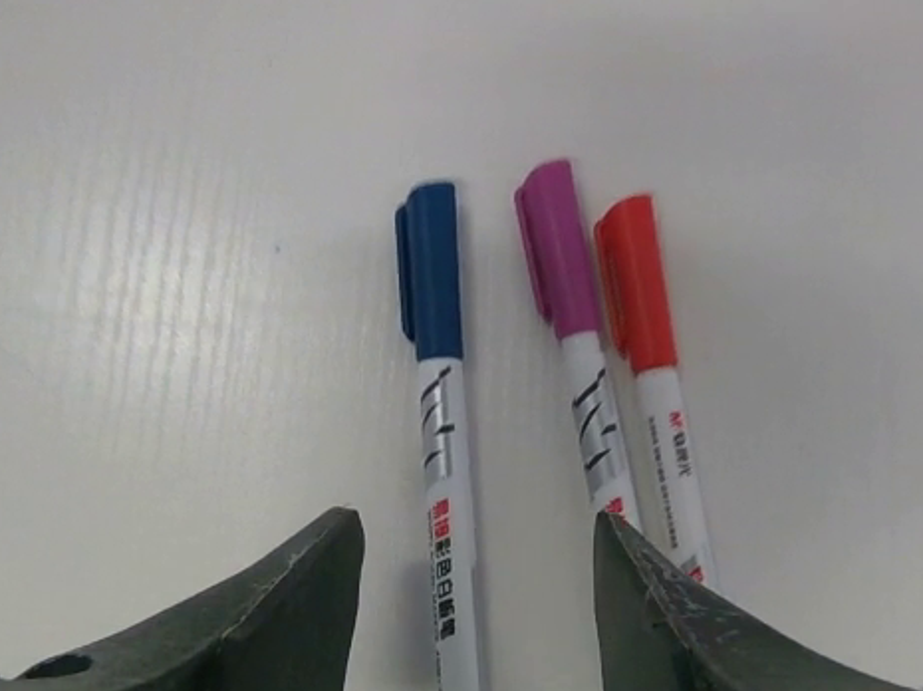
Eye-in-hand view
From the camera's view, the hand is located, with respect to the purple cap at (560, 265), on the left.
Decreasing the gripper's distance from the blue cap at (427, 215) requires a lateral move to the left.
